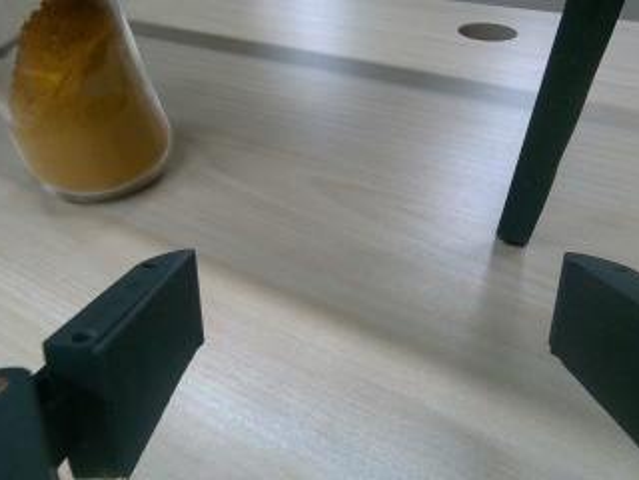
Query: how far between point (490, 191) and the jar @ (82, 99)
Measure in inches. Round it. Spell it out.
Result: Seven inches.
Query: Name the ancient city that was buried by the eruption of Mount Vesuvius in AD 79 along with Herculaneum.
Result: Pompeii was buried along with Herculaneum.
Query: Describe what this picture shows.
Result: Two dark gripper jaws reach over a pale wood-grain surface, with a clear container of orange-brown powder at the upper left and a dark upright rod at the upper right.
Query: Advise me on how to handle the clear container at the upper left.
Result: Grip gently and keep it upright.
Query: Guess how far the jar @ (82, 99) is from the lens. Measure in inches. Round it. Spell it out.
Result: Seven inches.
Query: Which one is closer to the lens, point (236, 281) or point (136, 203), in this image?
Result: Point (236, 281).
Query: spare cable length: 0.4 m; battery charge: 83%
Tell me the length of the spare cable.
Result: The spare cable is 0.4 m long.
